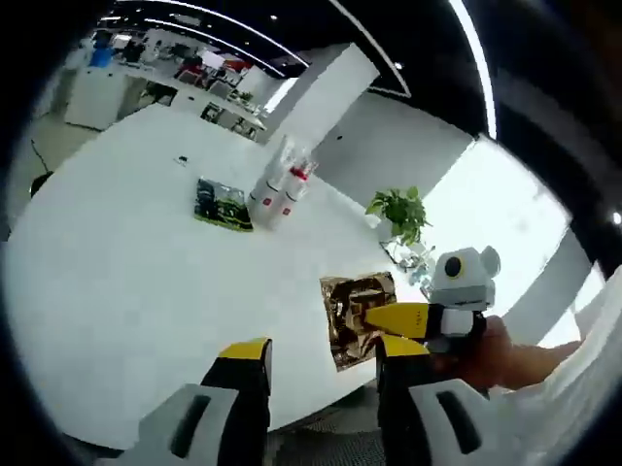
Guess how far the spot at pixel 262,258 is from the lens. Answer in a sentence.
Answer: I'd say 0.338m.
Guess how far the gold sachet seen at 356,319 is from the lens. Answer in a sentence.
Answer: I'd say 0.138m.
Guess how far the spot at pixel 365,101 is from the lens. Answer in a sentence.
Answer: I'd say 3.111m.
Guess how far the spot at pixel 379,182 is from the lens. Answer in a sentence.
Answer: I'd say 2.794m.
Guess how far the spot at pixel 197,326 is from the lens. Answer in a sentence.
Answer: I'd say 0.173m.
